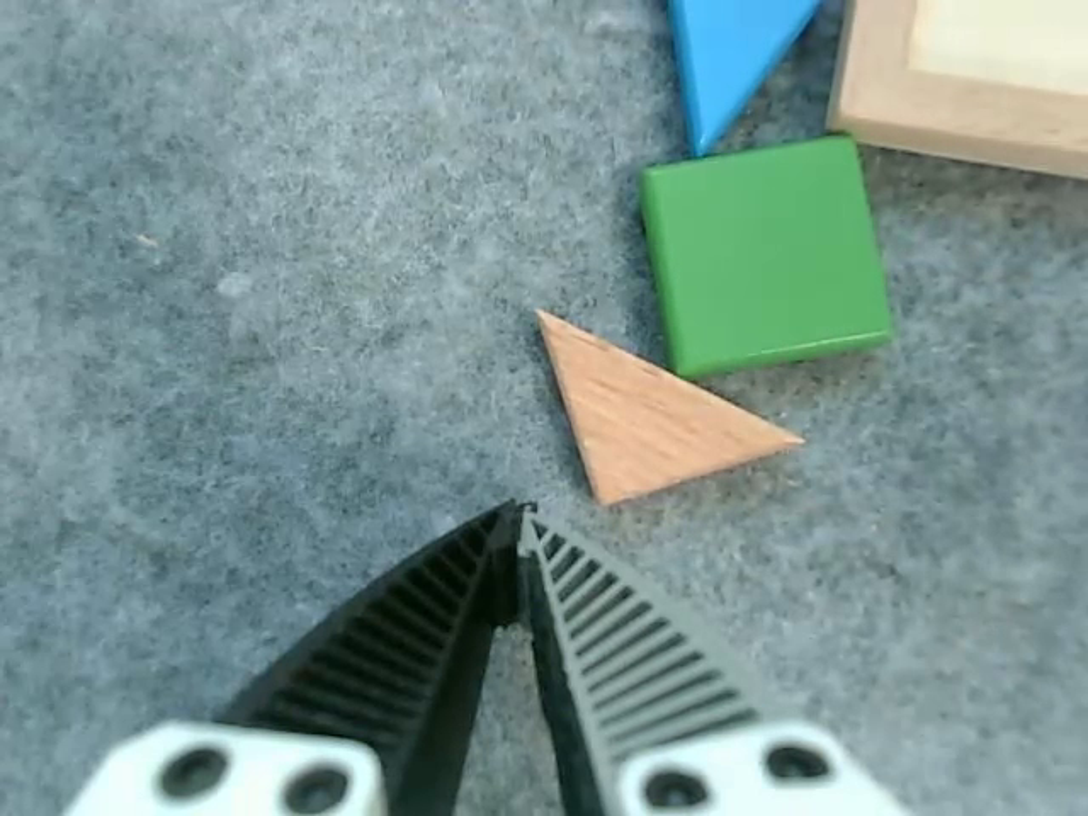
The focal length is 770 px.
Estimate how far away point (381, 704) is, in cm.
8.6
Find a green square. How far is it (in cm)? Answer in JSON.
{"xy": [765, 254], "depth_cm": 12.6}
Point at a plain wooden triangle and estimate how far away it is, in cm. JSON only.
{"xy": [655, 417], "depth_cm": 12.6}
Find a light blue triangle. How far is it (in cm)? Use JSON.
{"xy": [731, 51], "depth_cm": 12.9}
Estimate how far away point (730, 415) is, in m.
0.125
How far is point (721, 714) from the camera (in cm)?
8.0
